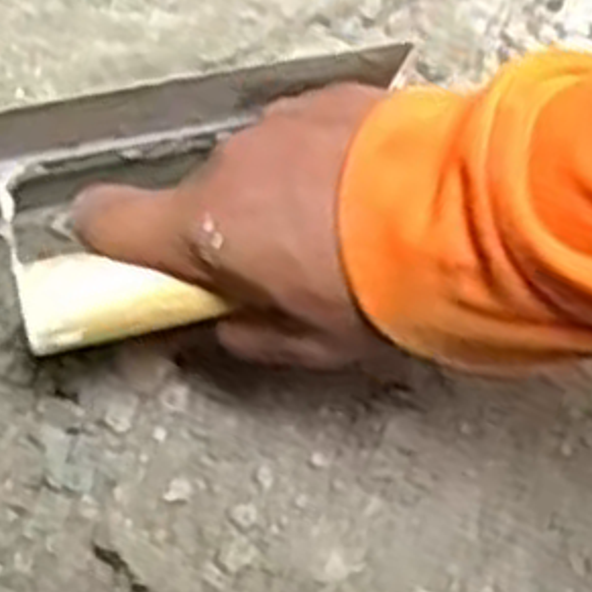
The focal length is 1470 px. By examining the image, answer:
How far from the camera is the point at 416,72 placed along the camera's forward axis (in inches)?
24.96

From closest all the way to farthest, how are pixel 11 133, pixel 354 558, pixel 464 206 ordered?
pixel 464 206 < pixel 11 133 < pixel 354 558

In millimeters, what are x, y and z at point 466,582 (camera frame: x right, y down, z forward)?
(64, 107, 544)

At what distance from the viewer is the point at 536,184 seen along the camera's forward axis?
410 millimetres

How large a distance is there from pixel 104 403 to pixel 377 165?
16.4 cm

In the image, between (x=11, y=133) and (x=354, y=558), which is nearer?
(x=11, y=133)

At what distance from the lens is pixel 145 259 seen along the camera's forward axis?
475 millimetres

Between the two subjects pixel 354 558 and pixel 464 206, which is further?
pixel 354 558

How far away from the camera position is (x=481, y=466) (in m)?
0.565

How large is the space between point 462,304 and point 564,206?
5.0cm

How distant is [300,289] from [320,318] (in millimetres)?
12

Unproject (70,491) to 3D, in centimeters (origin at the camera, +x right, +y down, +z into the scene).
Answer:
(-8.4, 7.2, 53.7)

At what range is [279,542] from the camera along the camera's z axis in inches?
21.20

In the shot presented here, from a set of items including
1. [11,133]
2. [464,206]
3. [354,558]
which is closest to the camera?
[464,206]

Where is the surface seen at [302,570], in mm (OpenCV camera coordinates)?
(2, 98, 517)

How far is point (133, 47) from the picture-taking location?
588 millimetres

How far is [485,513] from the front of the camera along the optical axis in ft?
1.830

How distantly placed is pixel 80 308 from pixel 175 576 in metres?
0.110

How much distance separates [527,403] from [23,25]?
246 mm

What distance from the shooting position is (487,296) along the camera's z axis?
43.3 cm

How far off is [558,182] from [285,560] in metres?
0.185

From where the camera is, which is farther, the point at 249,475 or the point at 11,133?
the point at 249,475

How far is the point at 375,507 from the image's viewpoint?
0.552 meters
